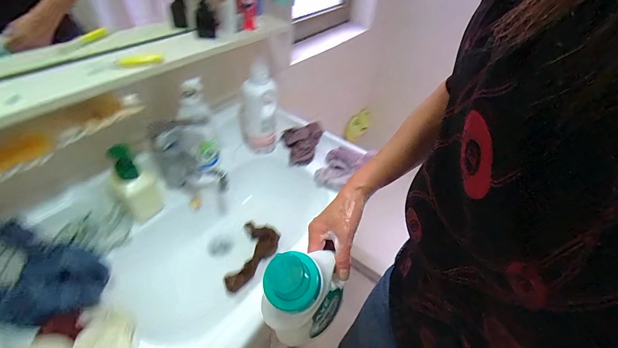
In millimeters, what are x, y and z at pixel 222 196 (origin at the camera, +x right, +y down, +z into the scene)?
(-239, 62, 834)

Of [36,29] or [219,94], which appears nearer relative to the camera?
[219,94]

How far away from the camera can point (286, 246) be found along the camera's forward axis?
0.794 meters

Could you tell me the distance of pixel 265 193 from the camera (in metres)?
0.886

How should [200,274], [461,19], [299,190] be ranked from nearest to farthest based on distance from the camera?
[200,274]
[299,190]
[461,19]

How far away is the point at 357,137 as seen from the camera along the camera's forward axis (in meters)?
1.986

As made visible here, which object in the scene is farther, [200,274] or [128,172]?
[200,274]

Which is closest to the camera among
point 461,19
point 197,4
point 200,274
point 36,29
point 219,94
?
point 197,4

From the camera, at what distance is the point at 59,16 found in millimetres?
1148

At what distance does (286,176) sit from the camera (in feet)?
3.027

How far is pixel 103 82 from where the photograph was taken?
0.488 meters

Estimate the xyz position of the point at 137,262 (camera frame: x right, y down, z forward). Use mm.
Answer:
(-363, 187, 641)

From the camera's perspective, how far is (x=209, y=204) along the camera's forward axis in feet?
2.666

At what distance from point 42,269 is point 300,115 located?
1.095 metres

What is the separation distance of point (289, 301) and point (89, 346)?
0.368 m

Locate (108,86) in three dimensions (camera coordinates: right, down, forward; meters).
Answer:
(-0.327, -0.143, 0.493)

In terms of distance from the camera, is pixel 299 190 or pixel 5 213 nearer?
pixel 5 213

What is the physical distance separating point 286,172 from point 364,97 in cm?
111.0

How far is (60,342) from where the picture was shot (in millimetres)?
451

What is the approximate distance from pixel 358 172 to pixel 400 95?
1732 mm

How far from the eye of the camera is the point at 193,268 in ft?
2.362

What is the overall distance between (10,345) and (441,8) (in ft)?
6.886

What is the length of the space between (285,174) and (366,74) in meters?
1.061
